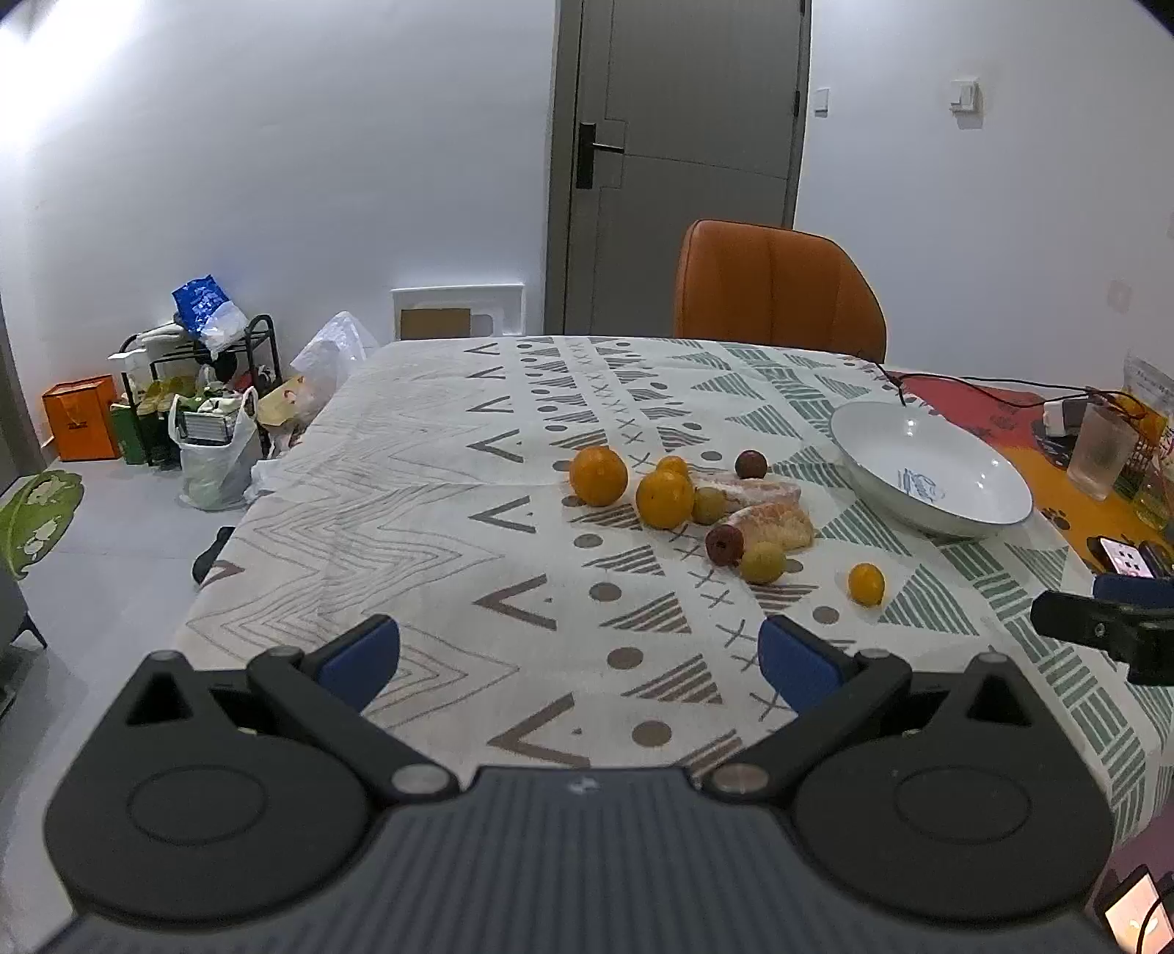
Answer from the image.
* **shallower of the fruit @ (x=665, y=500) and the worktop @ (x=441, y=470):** The fruit.
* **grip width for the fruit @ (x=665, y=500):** 0.038 m.
